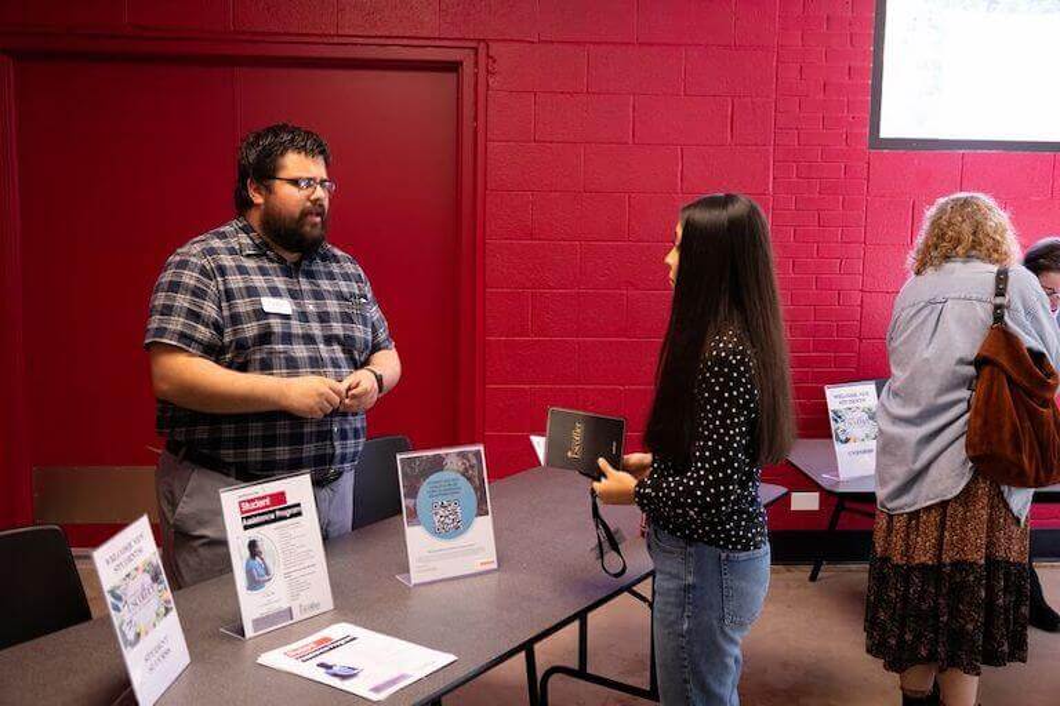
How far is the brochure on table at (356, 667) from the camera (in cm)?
147.2
